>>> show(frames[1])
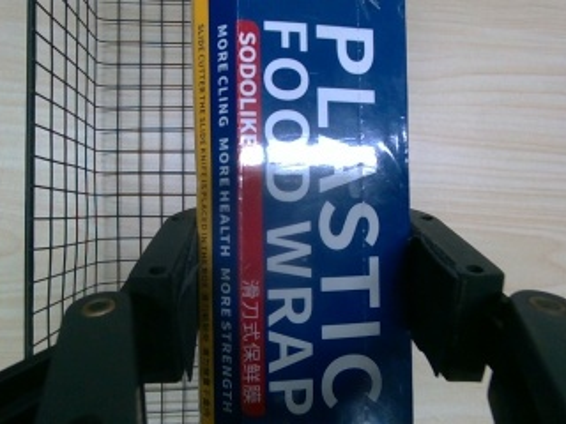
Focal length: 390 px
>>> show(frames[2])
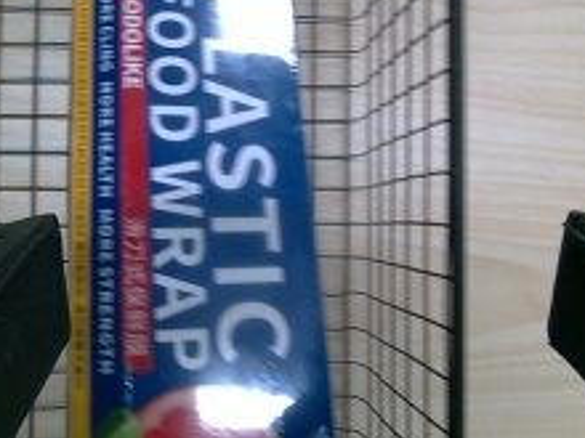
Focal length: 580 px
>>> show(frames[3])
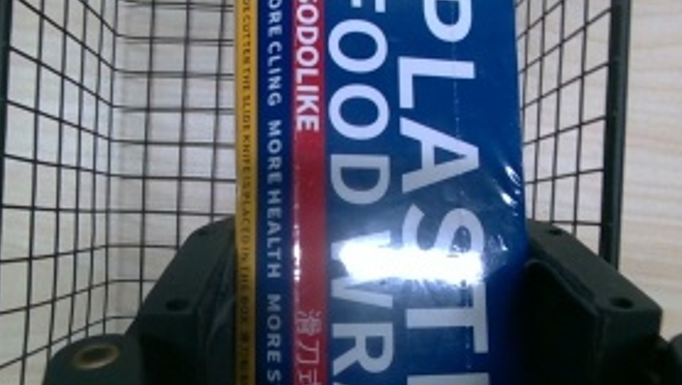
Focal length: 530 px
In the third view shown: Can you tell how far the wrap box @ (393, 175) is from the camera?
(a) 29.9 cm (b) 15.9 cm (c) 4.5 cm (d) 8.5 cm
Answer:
d
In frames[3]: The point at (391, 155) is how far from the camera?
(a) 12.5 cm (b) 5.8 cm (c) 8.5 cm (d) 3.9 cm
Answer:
c
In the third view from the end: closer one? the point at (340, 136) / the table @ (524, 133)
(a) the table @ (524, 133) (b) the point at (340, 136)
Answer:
b
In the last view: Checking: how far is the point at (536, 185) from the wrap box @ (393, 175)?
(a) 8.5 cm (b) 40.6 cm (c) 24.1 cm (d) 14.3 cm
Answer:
d
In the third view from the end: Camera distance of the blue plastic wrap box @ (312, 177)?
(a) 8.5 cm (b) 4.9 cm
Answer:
a
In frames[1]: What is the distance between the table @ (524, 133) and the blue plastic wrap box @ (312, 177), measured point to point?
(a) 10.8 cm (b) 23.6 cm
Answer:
b
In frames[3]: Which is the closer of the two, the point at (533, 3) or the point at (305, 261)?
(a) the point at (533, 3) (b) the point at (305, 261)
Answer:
b
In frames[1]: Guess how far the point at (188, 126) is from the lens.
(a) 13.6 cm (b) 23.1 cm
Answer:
b
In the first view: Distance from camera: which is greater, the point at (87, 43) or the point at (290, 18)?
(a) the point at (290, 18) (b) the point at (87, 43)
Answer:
b
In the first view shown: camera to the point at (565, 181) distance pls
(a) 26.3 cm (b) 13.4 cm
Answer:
a
